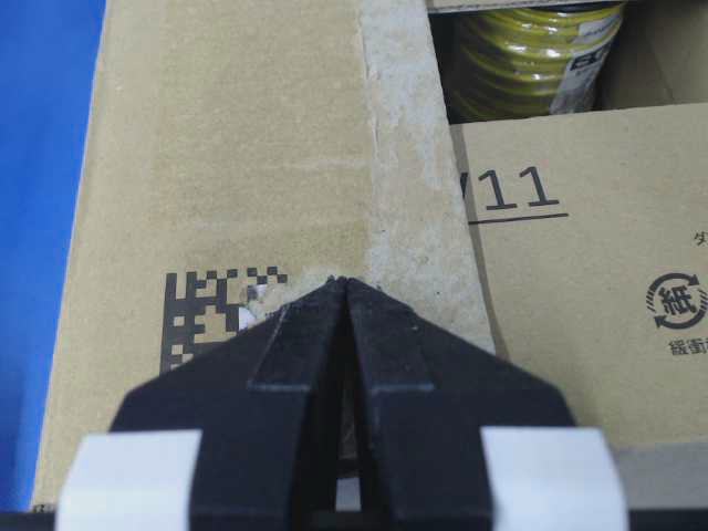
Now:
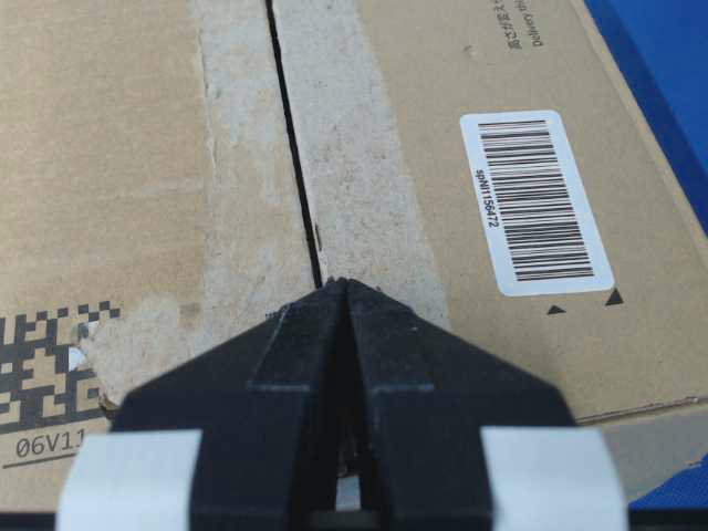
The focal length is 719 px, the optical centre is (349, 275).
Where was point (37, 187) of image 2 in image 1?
[204, 152]
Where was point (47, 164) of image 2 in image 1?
[213, 130]
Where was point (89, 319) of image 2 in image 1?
[257, 282]
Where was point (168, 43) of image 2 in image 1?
[328, 23]
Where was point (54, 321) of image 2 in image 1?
[224, 281]
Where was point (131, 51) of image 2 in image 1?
[292, 27]
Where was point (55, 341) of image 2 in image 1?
[225, 300]
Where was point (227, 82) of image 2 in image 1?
[387, 65]
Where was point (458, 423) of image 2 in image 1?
on the gripper
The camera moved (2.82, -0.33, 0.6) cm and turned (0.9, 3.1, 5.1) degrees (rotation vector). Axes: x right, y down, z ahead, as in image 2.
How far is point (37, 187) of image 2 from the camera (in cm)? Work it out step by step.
In image 1: (204, 152)
Lens distortion: small
Corrected for the turn = (204, 152) rotated by (-0.9, -3.1, -5.1) degrees = (153, 177)
Parallax in x = 153 − 37 = 116 px
Pixels from centre = 153 − 349 = -196 px
Depth = (focal length × move right − pixels from centre × move ahead) ÷ parallax = (719 × 2.82 − (-196) × 0.6) ÷ 116 = (2027.58 − (-117.6)) ÷ 116 = 2145.18 ÷ 116 = 18.5 cm
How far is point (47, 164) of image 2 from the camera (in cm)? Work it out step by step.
In image 1: (213, 130)
Lens distortion: small
Corrected for the turn = (213, 130) rotated by (-0.9, -3.1, -5.1) degrees = (161, 155)
Parallax in x = 161 − 47 = 114 px
Pixels from centre = 161 − 349 = -188 px
Depth = (focal length × move right − pixels from centre × move ahead) ÷ parallax = (719 × 2.82 − (-188) × 0.6) ÷ 114 = (2027.58 − (-112.8)) ÷ 114 = 2140.38 ÷ 114 = 18.8 cm
